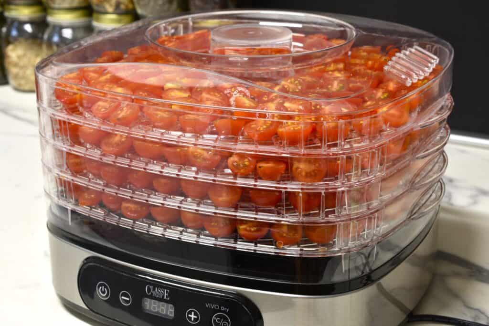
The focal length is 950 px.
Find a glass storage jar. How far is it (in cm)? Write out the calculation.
Position in the image: (66, 27)
Edges: (44, 40), (90, 14)
Span in pixels = √((90 - 44)² + (40 - 14)²) = 53 px
True span ≈ 8.5 cm
Depth = focal length · true span / span in pixels = 950 · 8.5 / 53 = 152.4 cm
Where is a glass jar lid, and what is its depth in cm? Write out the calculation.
Position in the image: (24, 11)
Edges: (5, 11), (45, 12)
Span in pixels = √((45 - 5)² + (12 - 11)²) = 40 px
True span ≈ 6.6 cm
Depth = focal length · true span / span in pixels = 950 · 6.6 / 40 = 156.8 cm
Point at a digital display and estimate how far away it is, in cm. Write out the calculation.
Position in the image: (158, 308)
Edges: (142, 303), (175, 313)
Span in pixels = √((175 - 142)² + (313 - 303)²) = 34 px
True span ≈ 3.3 cm
Depth = focal length · true span / span in pixels = 950 · 3.3 / 34 = 92.2 cm
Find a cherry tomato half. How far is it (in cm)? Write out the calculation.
Position in the image: (252, 229)
Edges: (237, 228), (269, 229)
Span in pixels = √((269 - 237)² + (229 - 228)²) = 32 px
True span ≈ 3.0 cm
Depth = focal length · true span / span in pixels = 950 · 3.0 / 32 = 89.1 cm
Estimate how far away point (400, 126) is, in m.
0.865
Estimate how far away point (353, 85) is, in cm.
88.9
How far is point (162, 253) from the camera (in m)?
0.908
